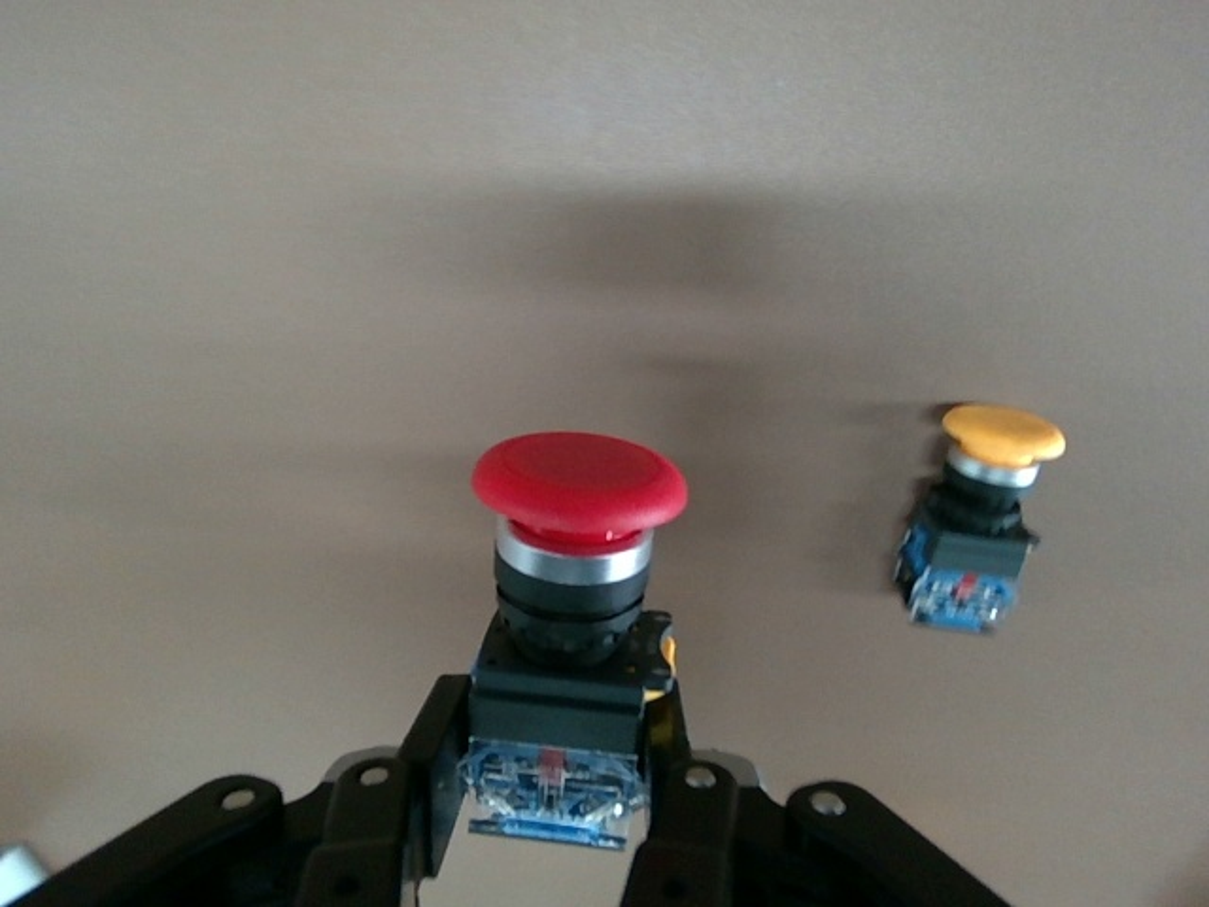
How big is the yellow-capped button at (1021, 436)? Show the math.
Real size ≈ 3.6 cm
Opposite edges: (951, 436), (1062, 436)
Size in pixels = 1062 - 951 = 111 px
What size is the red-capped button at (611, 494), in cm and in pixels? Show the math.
Real size ≈ 3.9 cm
Opposite edges: (476, 494), (686, 494)
Size in pixels = 686 - 476 = 210 px
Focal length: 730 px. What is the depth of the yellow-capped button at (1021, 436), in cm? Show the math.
Depth = focal length * real size / size in pixels = 730 * 3.6 / 111 = 23.7 cm
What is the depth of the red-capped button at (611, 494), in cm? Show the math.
Depth = focal length * real size / size in pixels = 730 * 3.9 / 210 = 13.6 cm
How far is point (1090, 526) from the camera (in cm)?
28.5
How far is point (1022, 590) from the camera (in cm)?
29.7
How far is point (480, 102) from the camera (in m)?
0.250
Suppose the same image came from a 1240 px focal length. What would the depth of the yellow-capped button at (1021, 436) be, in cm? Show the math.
Depth = focal length * real size / size in pixels = 1240 * 3.6 / 111 = 40.2 cm
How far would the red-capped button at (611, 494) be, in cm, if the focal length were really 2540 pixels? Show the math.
Depth = focal length * real size / size in pixels = 2540 * 3.9 / 210 = 47.2 cm
